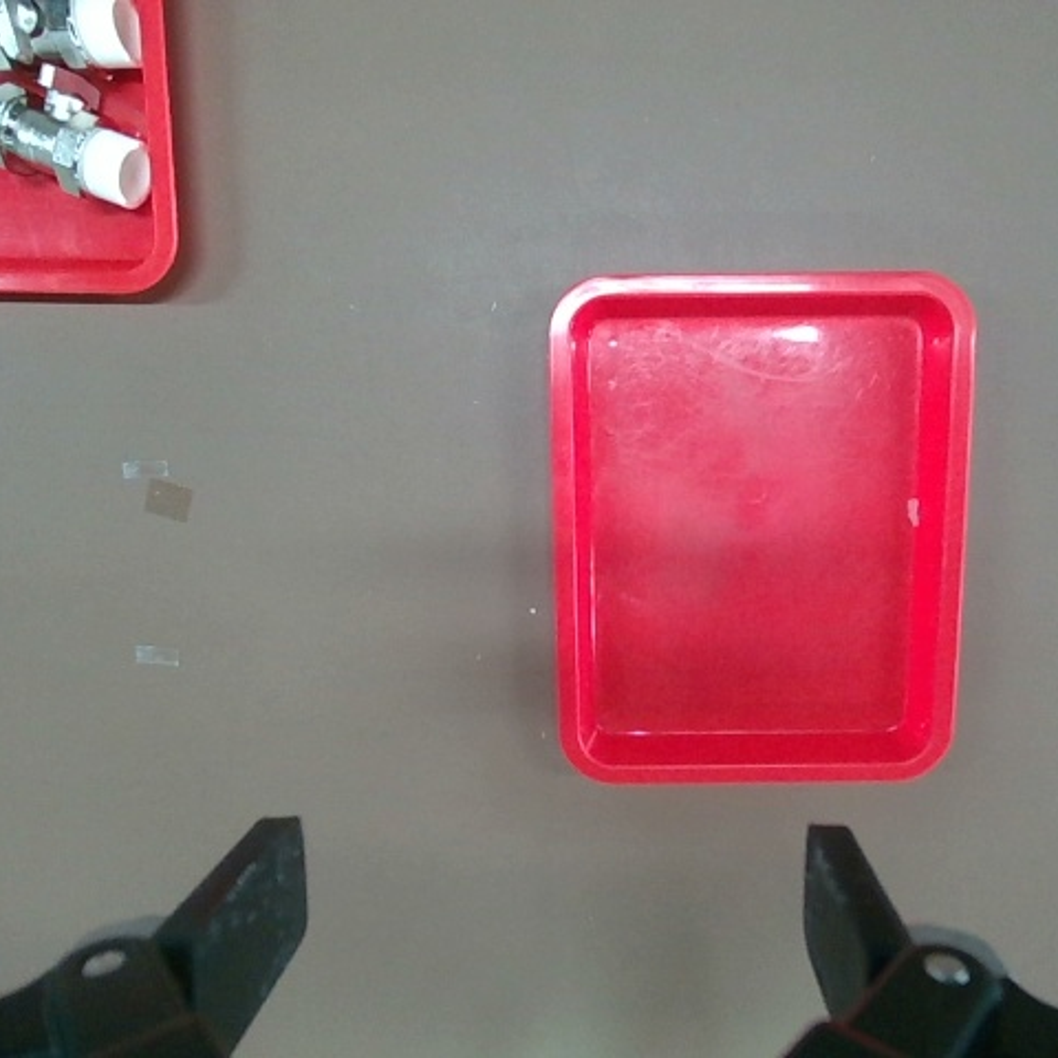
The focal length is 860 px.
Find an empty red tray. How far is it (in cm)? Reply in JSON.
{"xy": [759, 750], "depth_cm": 58.5}
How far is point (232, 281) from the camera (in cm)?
55.4
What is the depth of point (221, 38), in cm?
52.9
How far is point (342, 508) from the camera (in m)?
0.578
